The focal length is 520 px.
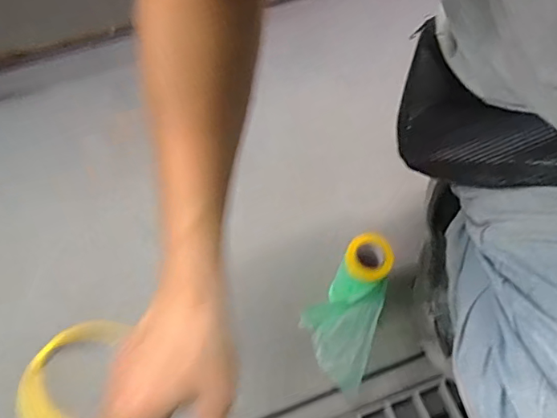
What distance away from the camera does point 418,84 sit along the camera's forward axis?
0.48 metres

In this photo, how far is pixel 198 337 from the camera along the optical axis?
0.34m

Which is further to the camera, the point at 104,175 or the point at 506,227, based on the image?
the point at 104,175

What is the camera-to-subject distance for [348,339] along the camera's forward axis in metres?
0.60

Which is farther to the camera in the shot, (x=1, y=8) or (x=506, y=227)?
(x=1, y=8)

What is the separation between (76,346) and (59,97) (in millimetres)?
570

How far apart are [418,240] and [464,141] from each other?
34.0 centimetres

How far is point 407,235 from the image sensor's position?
77.0cm

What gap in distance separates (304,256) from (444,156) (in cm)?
35.8

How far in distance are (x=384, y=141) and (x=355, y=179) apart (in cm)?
7.5

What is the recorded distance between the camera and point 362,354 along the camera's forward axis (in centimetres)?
59.6

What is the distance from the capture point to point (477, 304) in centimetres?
44.4

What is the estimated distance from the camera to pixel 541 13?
0.23m

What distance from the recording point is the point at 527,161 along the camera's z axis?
1.344 ft

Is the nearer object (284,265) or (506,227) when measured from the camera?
(506,227)

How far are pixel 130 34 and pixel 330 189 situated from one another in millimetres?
473

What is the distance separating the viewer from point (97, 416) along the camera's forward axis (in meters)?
0.37

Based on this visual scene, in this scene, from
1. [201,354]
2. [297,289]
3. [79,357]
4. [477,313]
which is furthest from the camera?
[297,289]

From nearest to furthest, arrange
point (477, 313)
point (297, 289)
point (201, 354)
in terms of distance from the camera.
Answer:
point (201, 354) → point (477, 313) → point (297, 289)

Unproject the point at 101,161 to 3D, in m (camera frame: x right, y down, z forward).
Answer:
(-0.284, -0.075, 0.828)

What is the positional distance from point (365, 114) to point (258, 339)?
0.37m

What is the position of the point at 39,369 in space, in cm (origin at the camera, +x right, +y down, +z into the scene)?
(-17.3, 11.6, 37.5)

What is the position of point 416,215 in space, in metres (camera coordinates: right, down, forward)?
(0.210, 0.009, 0.785)
